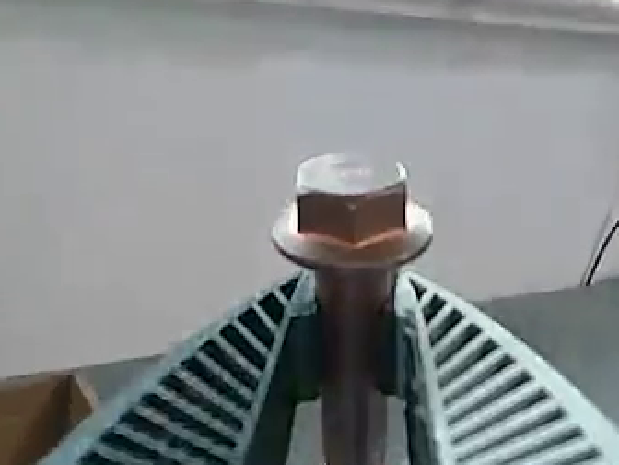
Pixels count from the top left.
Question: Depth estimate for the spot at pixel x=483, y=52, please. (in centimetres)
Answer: ~54.1 centimetres

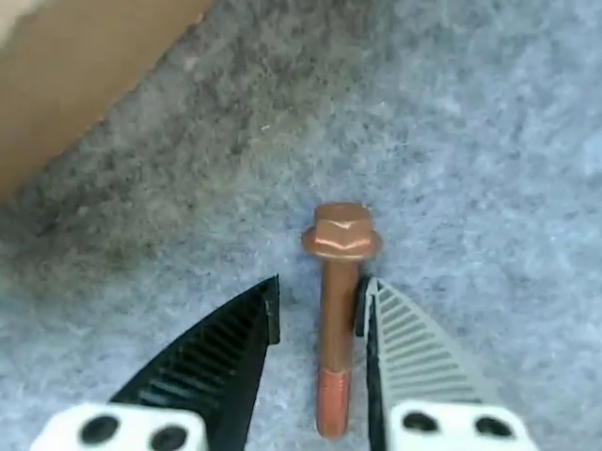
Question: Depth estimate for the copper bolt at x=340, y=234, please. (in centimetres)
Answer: ~10.2 centimetres

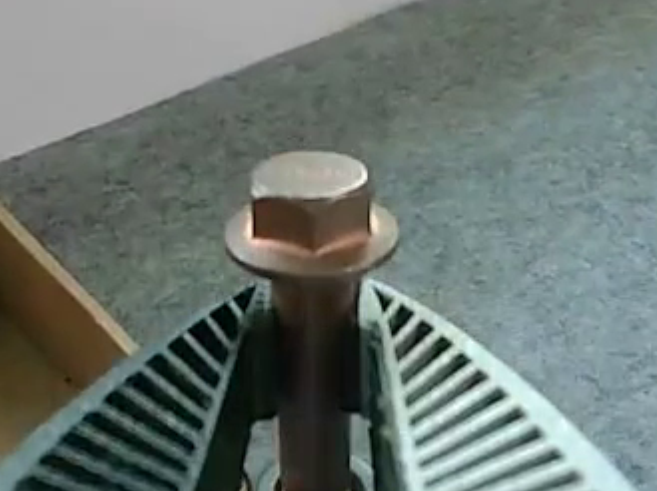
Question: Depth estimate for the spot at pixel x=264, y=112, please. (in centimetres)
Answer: ~48.7 centimetres

